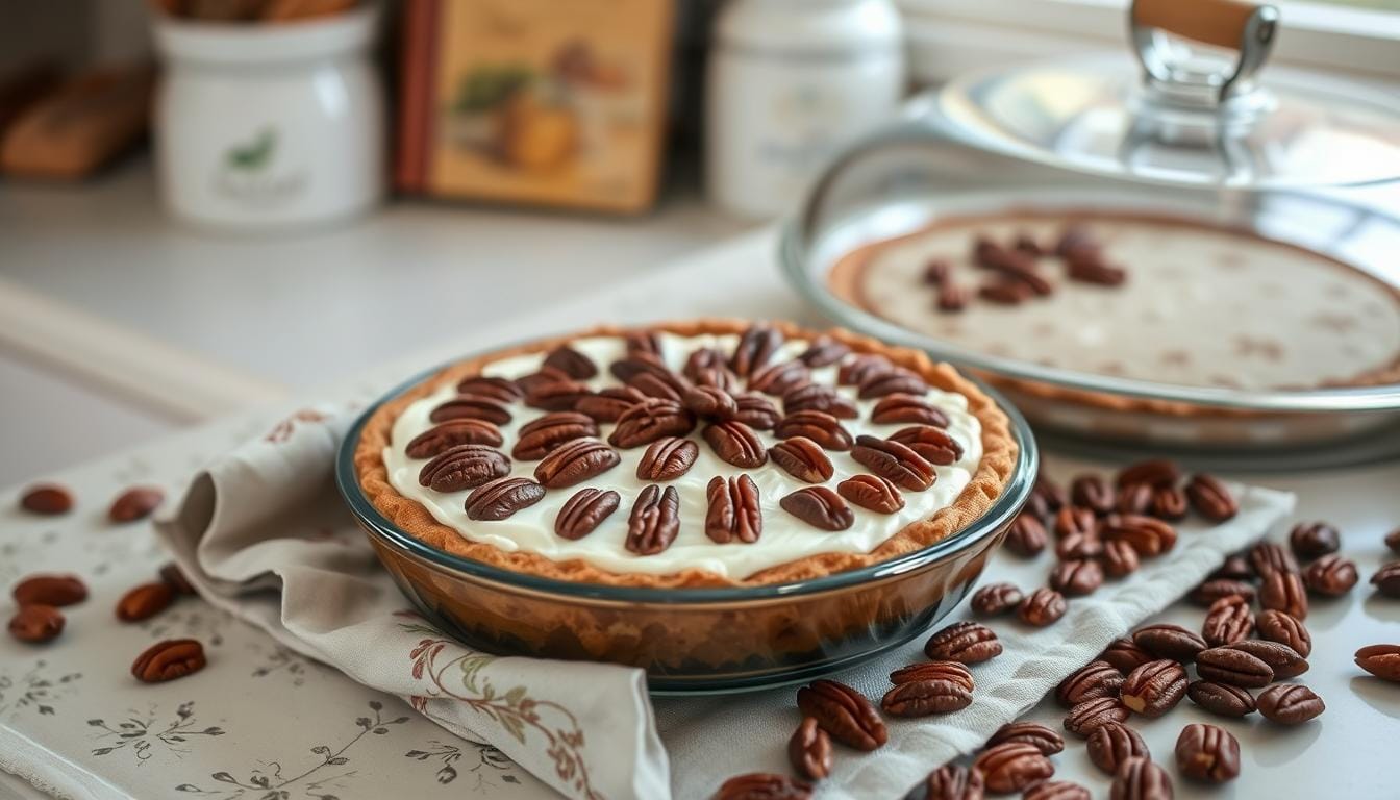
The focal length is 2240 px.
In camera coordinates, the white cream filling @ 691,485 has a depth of 80.3 cm.
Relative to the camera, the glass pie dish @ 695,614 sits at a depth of 74.4 cm.
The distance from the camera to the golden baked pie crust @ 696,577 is 74.7 cm.
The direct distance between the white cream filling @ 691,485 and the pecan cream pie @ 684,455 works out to 1.6 cm.
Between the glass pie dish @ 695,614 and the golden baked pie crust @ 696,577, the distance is 1.2 cm.
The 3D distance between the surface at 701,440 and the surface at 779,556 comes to 9.0 cm.
